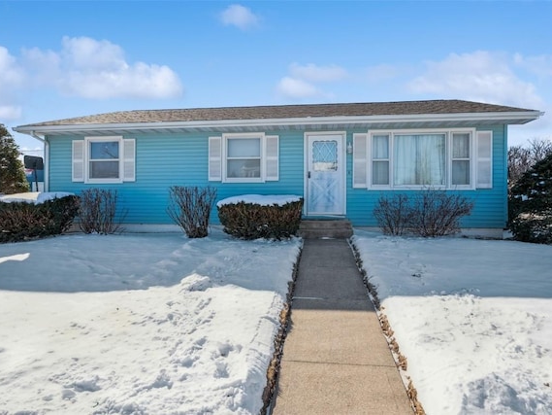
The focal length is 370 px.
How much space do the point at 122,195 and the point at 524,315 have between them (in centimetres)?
947

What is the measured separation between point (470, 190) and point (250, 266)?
652cm

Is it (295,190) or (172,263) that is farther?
(295,190)

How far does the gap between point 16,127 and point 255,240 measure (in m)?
7.34

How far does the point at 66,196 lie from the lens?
908 cm

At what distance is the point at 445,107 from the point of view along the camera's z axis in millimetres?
9808

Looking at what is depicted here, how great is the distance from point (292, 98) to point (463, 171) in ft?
51.4

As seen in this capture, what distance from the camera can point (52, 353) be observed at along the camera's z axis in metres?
3.02

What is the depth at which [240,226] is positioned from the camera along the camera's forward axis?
8.05 metres

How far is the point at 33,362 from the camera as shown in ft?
9.41

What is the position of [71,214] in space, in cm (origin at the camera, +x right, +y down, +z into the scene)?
(-513, 17, 921)

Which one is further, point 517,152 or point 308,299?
point 517,152

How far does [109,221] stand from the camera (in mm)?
9462

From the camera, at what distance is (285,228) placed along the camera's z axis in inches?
312

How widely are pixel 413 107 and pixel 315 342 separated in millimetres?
8593

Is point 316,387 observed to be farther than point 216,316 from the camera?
No

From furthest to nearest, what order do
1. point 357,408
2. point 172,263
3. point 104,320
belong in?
1. point 172,263
2. point 104,320
3. point 357,408

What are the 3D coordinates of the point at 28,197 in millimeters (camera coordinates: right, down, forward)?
(-5731, -226, 8495)

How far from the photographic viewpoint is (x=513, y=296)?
14.3ft

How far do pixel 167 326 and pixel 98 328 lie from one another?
66 centimetres

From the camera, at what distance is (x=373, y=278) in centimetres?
524

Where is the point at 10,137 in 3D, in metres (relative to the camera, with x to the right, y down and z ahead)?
(-8.38, -2.20, 11.55)

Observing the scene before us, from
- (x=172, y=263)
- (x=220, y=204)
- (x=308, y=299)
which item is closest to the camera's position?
(x=308, y=299)
